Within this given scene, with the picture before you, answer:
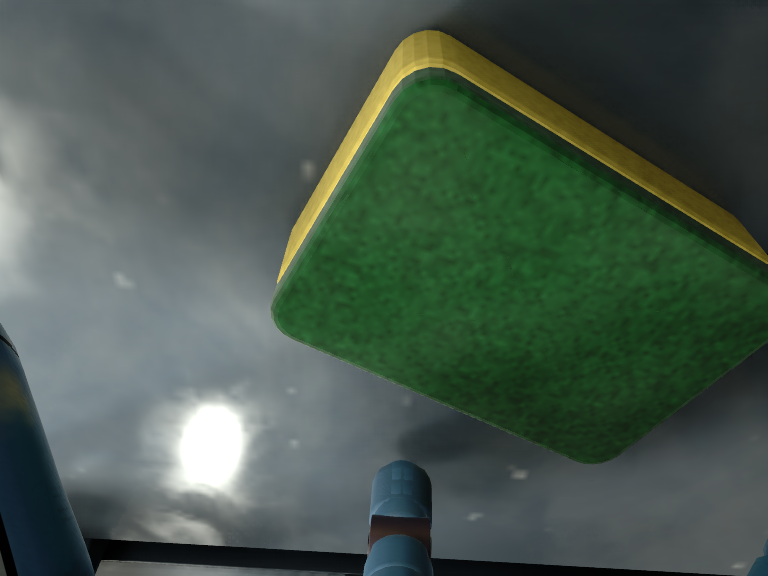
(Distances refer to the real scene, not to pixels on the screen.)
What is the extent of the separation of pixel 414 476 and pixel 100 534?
140 mm

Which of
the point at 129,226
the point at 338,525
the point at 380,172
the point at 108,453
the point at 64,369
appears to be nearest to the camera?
the point at 380,172

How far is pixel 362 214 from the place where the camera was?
0.372 feet

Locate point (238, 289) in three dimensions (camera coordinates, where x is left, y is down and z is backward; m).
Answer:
(0.039, 0.000, -0.165)

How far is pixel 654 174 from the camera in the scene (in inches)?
5.09

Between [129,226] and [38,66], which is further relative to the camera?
[129,226]

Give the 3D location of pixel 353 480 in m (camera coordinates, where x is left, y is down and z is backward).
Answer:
(0.011, 0.067, -0.215)

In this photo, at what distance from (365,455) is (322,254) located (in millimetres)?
108

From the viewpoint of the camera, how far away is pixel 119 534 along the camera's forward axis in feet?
0.790

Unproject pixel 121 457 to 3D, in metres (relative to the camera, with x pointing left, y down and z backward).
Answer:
(0.090, 0.058, -0.211)

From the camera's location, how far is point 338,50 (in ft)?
0.416

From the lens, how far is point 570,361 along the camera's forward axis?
5.27 inches

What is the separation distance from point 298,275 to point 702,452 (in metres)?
0.154

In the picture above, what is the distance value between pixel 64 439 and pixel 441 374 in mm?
142

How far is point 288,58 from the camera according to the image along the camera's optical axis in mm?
128

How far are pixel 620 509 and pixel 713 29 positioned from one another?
165 millimetres

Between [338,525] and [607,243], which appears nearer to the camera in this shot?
[607,243]

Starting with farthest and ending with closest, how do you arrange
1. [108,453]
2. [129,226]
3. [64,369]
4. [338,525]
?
[338,525] > [108,453] > [64,369] > [129,226]

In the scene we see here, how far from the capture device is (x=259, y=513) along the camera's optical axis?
0.229 meters

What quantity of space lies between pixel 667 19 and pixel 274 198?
0.092 m

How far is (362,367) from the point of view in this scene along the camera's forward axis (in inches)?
5.40

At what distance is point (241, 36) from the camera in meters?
0.126
